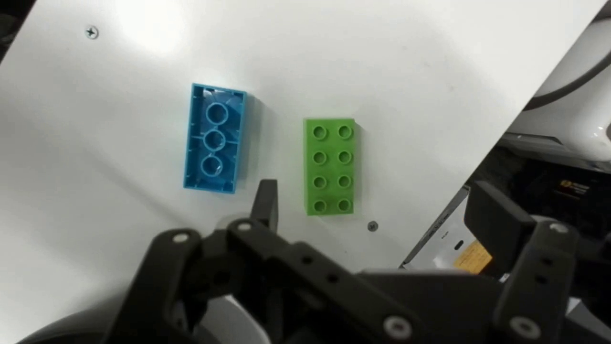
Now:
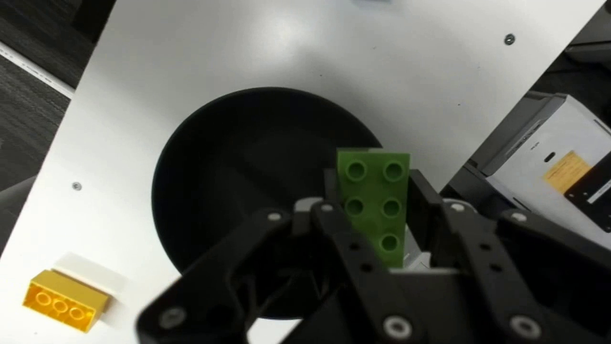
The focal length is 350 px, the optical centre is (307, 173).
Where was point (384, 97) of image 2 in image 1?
hidden
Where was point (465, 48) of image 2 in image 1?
[331, 233]
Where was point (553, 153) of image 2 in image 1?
[462, 241]
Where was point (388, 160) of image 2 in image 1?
moved
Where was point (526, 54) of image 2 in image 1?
[390, 238]
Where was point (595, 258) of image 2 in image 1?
on the gripper
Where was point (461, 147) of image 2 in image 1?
hidden
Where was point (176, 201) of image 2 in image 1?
out of view
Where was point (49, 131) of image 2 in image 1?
out of view
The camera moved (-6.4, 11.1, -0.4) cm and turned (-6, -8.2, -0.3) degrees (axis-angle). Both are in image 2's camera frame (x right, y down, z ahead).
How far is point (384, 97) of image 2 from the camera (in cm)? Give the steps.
Same point in image 1: hidden, so can't triangulate
Estimated depth ≈ 27.6 cm
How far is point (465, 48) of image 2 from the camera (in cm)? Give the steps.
Same point in image 1: (331, 233)
Lens distortion: small
Without the rotation = (331, 233) rotated by (6, 8.2, 0.3) degrees = (381, 197)
Parallax in y = 197 - 48 = 149 px
Pixels from centre = 197 - 173 = 24 px
Depth = (focal length · move down - pixels from centre · move ahead) / parallax = (350 · 11.1 - 24 · (-0.4)) / 149 = (3885 - (-9.6)) / 149 = 3894.6 / 149 = 26.1 cm
